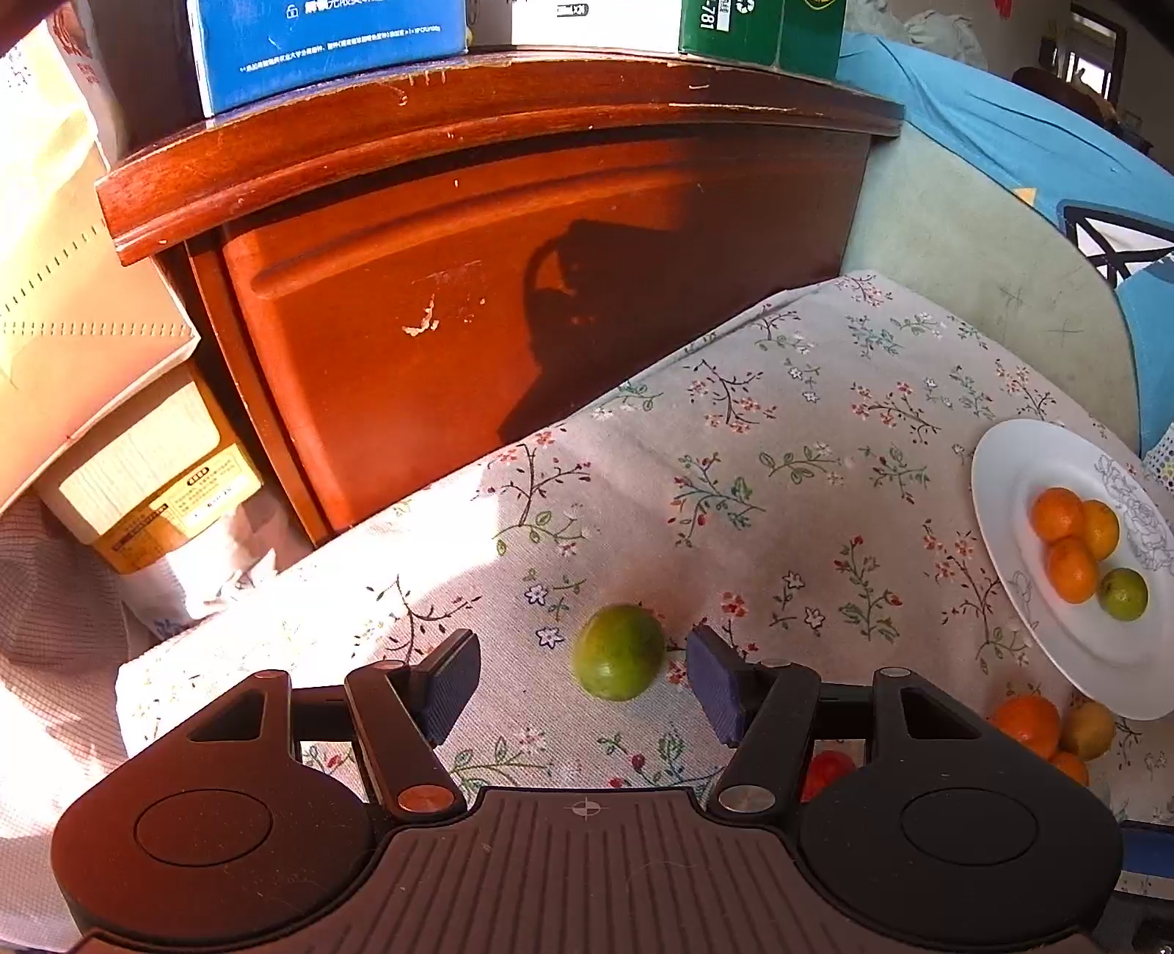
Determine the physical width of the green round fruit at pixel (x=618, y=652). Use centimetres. About 2.9 cm
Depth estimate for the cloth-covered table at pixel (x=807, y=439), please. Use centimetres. About 27.0 cm
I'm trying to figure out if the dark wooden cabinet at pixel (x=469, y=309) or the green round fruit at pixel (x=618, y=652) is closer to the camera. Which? The green round fruit
